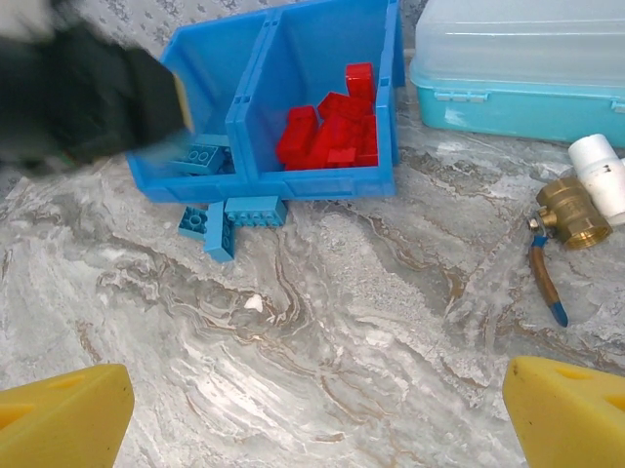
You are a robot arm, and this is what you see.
**Question:** Robot self-check: advance 39 cm in gripper direction; still short of the brass fitting located at (569, 212)? (yes/no)
**Answer:** No

**Question:** is the gripper right of the short blue brick located at (255, 212)
(yes/no)
**Answer:** Yes

**Question:** How far forward is the blue tray located at (250, 67), measured from the fingertips along where the gripper points in cm? Round it.
**Answer:** 39

**Question:** Are my finger tips less than 19 cm off from the white fitting located at (600, 170)? (yes/no)
**Answer:** No

**Question:** Determine, in the wrist camera frame, whether the TCP must shift up or down to point straight at the blue tray located at (250, 67).
**Answer:** up

**Question:** Still short of the short blue brick located at (255, 212) after the jaws advance 15 cm straight ahead? (yes/no)
**Answer:** Yes

